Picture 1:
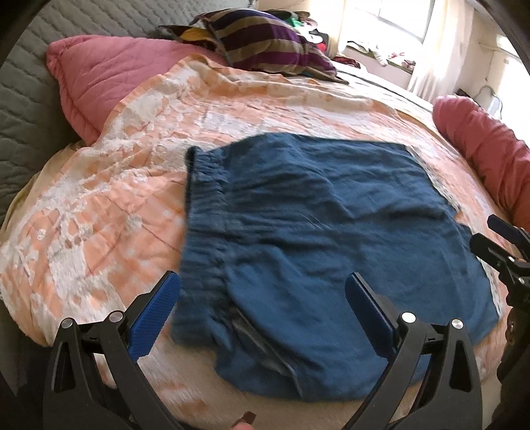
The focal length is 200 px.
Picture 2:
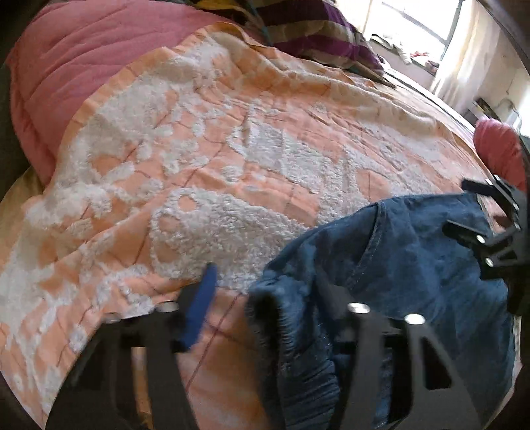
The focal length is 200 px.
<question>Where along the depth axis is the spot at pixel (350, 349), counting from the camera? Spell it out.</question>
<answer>fifty-eight millimetres</answer>
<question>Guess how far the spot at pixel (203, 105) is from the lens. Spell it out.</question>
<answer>two hundred nine millimetres</answer>
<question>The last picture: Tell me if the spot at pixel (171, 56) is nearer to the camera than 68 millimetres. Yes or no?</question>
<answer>no</answer>
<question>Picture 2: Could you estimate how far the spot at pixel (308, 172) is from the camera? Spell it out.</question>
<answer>one hundred eighty-three millimetres</answer>
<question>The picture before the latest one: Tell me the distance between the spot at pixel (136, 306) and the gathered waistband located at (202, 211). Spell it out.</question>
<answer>one hundred twenty-seven millimetres</answer>
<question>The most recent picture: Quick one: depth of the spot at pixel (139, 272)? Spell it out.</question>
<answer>one hundred thirteen millimetres</answer>
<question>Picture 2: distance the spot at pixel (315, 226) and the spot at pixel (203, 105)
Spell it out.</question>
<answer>one hundred ninety millimetres</answer>
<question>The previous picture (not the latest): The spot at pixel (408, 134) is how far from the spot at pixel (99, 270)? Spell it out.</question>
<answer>seven hundred forty-five millimetres</answer>
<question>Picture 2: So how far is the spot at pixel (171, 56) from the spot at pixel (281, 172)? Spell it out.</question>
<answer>one hundred eighty millimetres</answer>
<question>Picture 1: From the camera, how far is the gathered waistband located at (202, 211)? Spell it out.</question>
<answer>one hundred eighty-eight millimetres</answer>
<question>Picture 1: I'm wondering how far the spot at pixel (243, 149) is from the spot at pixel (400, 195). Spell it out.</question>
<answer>two hundred thirty-three millimetres</answer>
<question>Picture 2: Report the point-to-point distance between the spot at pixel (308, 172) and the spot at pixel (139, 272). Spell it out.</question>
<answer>one hundred sixty-two millimetres</answer>
